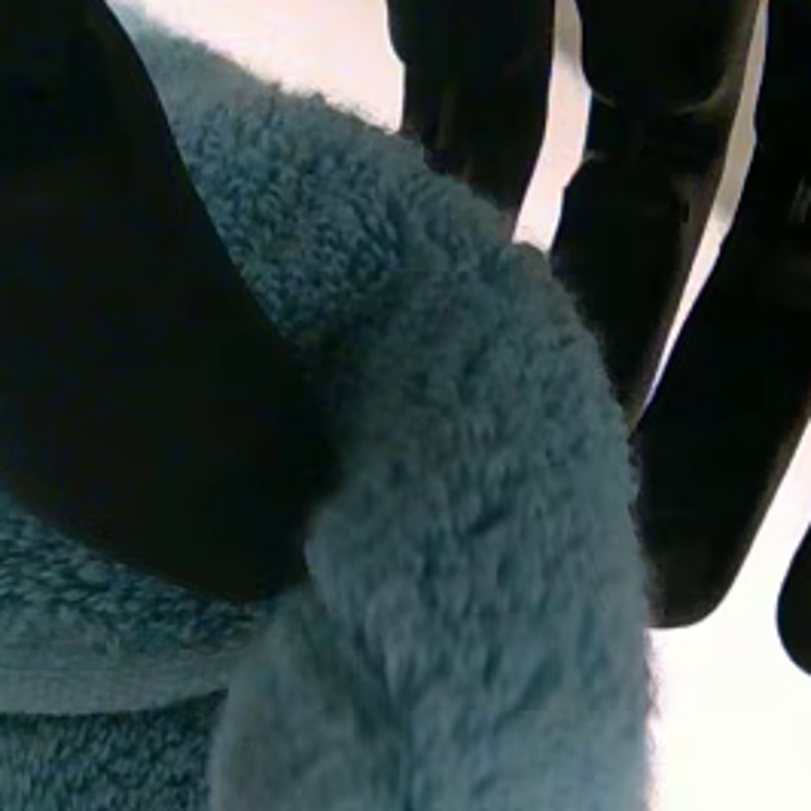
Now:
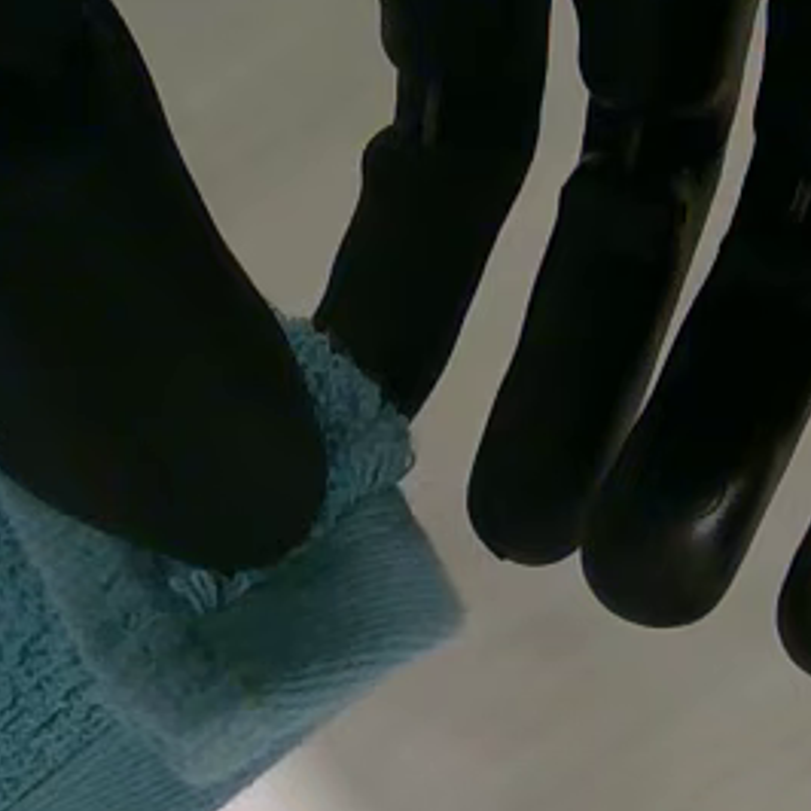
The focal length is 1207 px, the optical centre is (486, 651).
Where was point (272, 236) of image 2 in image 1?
out of view
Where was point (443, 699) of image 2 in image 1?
out of view
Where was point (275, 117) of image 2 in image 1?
out of view
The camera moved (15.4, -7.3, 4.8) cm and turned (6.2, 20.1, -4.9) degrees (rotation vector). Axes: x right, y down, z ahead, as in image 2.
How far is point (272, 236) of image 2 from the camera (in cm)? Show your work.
Same point in image 1: out of view, so can't triangulate
Depth ≈ 55.6 cm
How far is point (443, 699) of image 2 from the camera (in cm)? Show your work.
Same point in image 1: out of view, so can't triangulate
Depth ≈ 59.9 cm
